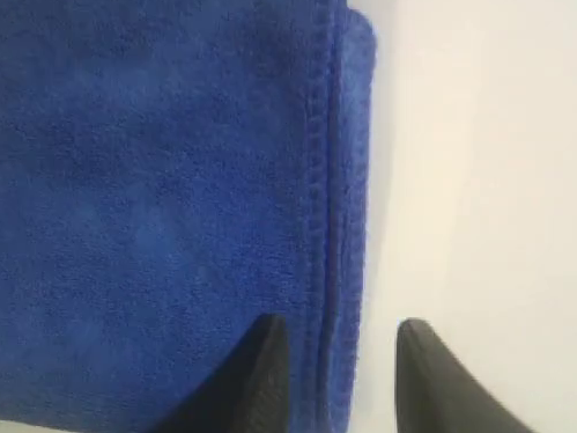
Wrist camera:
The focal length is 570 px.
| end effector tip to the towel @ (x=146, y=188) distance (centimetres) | 9.0 |
